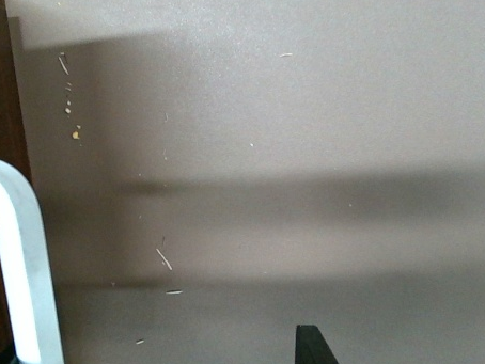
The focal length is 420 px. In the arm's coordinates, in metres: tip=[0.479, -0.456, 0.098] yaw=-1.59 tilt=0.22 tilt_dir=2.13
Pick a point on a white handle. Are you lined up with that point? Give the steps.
White handle: pixel (6, 193)
Going straight down, the gripper lands at: (216, 237)
Error right in the image ≈ -0.034 m
Error up in the image ≈ 0.068 m
Image right, in the arm's axes = (cos(yaw), sin(yaw)) = (cos(-1.59), sin(-1.59)) = (-0.019, -1.000)
Image up, in the arm's axes = (-sin(yaw), cos(yaw)) = (1.000, -0.019)
Move = error right × image right + error up × image up = -0.034 × (-0.019, -1.000) + 0.068 × (1.000, -0.019) = (0.069, 0.033) m
New position = tip + move = (0.479, -0.456) + (0.069, 0.033) = (0.548, -0.423) m
Length of the move = √(0.069² + 0.033²) = 0.076 m
Lined up (within 0.02 m)? 0.076 ≥ 0.02, so no
